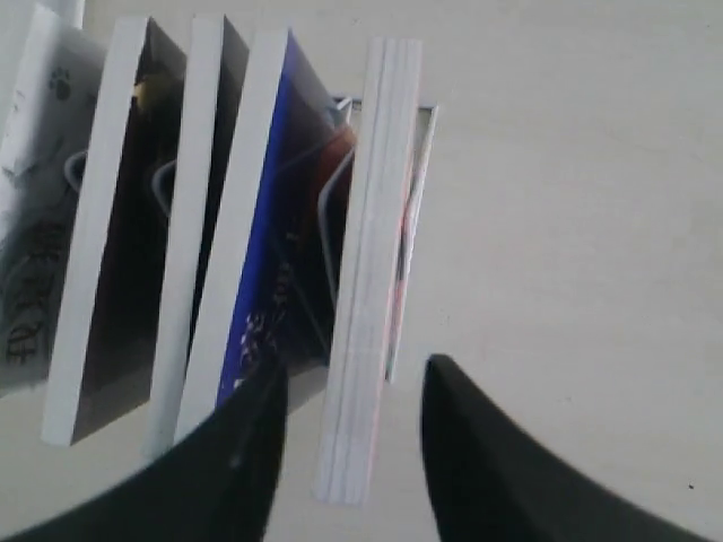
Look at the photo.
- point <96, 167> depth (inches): 7
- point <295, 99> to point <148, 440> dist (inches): 5
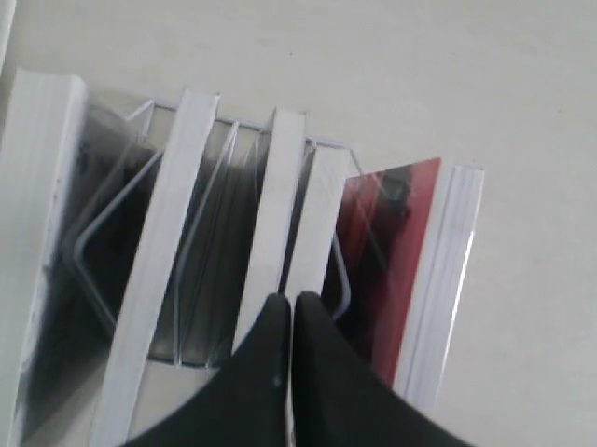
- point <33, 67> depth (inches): 14
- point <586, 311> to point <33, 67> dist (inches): 19
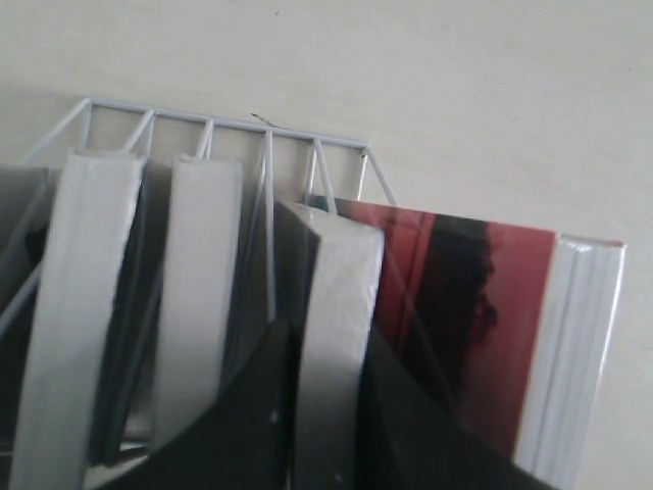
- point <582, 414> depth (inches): 4
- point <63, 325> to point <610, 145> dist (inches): 14
